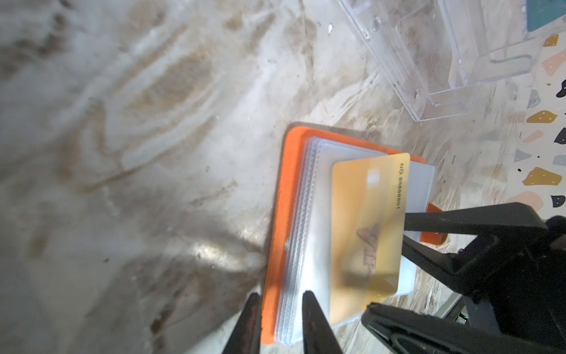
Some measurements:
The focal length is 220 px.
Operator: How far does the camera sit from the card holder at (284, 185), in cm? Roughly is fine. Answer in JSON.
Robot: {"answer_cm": 10}
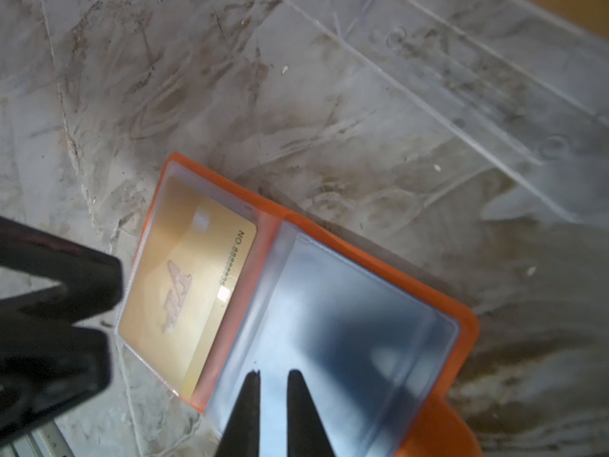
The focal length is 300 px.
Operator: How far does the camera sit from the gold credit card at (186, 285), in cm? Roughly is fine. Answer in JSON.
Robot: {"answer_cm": 13}
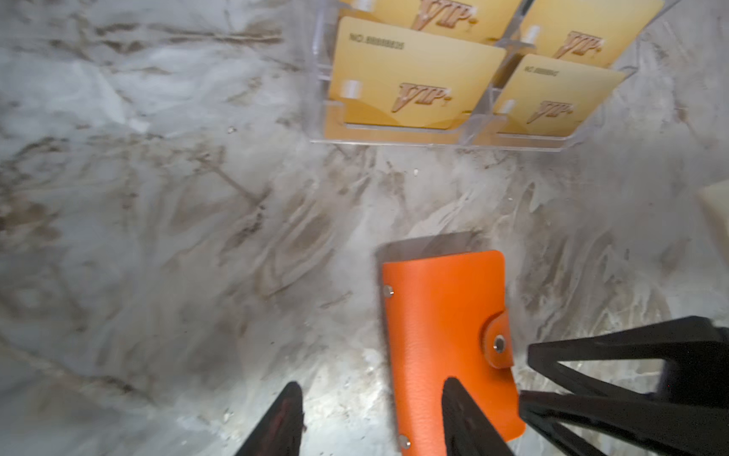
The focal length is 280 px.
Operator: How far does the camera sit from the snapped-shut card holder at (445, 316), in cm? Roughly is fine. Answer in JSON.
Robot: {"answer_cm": 15}
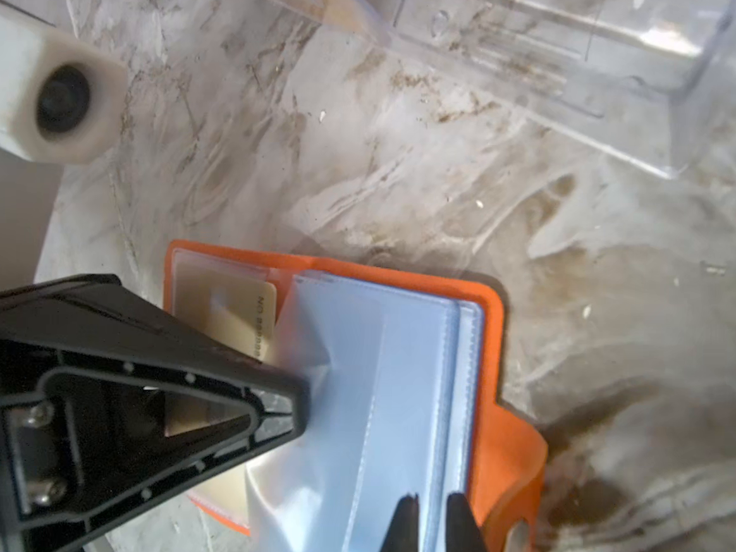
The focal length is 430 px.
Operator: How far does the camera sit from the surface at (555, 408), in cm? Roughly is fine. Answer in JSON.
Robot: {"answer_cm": 10}
